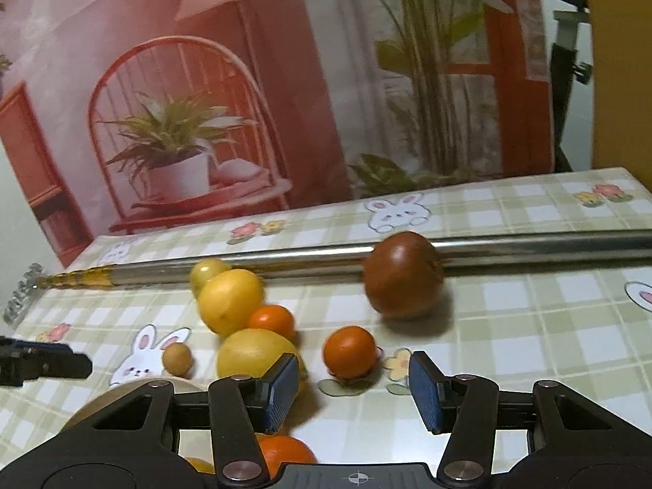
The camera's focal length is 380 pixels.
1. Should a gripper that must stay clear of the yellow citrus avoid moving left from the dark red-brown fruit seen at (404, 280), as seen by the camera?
yes
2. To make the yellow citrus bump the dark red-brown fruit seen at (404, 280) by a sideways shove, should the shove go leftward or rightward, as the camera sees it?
rightward
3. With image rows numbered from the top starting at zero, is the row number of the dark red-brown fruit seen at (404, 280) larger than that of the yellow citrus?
no
